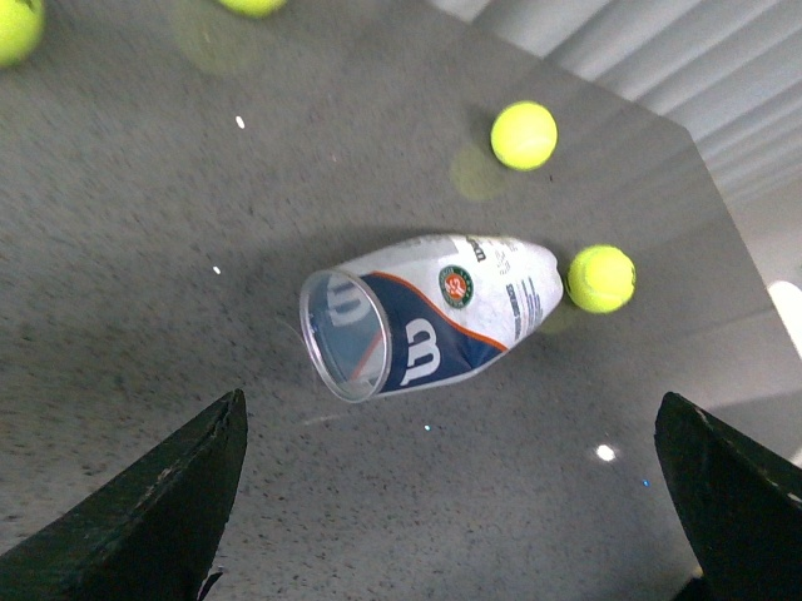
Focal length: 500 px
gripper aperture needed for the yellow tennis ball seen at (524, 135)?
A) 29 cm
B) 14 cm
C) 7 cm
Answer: C)
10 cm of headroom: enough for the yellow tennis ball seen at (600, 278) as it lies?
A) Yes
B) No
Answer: A)
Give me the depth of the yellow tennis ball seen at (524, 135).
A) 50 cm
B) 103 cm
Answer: A)
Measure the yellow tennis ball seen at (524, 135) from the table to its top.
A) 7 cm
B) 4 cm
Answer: A)
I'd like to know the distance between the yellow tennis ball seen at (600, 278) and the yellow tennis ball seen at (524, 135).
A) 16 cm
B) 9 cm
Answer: A)
